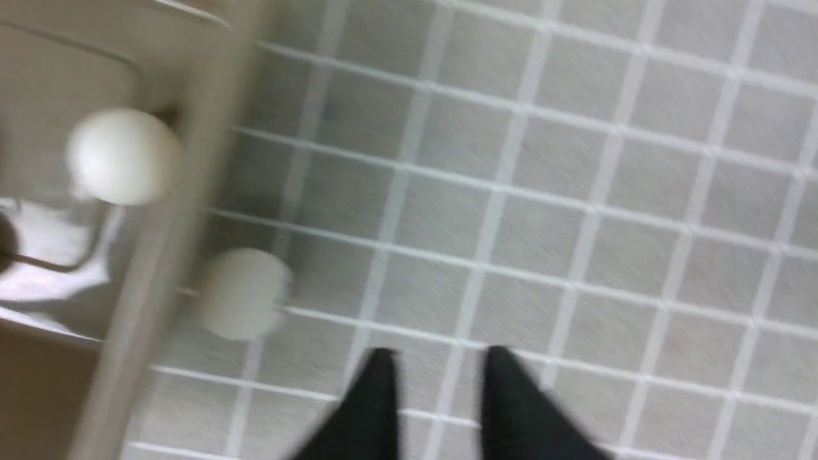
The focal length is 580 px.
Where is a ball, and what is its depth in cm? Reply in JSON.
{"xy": [123, 144], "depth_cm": 22.8}
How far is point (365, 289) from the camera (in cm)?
28.2
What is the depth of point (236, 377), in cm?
28.2
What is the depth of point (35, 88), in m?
0.256
